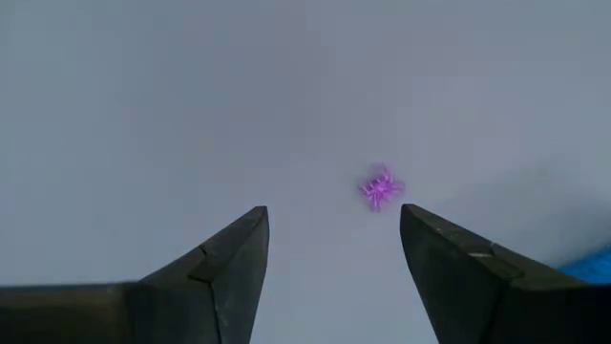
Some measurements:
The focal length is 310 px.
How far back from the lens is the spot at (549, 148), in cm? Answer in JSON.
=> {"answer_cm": 20.4}
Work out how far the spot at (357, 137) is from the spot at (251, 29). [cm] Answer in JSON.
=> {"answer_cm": 8.4}
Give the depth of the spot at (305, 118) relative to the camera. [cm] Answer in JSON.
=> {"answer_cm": 17.9}
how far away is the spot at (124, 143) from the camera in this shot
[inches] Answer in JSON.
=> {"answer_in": 6.8}
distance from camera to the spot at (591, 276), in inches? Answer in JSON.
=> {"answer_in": 8.6}
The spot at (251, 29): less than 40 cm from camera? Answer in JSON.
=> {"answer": true}
